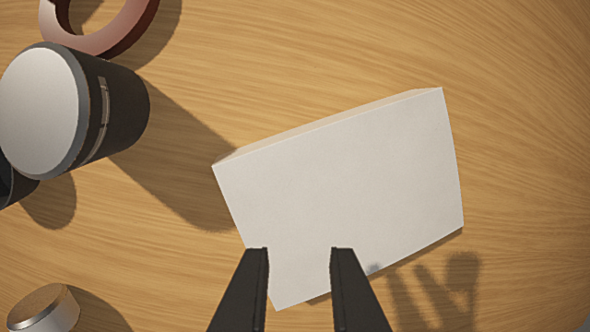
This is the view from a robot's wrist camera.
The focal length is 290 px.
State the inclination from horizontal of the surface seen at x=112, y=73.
90 deg
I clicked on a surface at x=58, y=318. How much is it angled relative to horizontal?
70 deg
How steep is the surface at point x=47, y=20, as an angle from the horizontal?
0 deg
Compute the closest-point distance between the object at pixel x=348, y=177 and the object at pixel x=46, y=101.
2.5 inches
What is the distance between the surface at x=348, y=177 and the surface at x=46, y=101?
7.7 inches
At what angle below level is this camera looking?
75 deg
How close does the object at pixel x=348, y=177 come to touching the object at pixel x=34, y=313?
7.6 inches
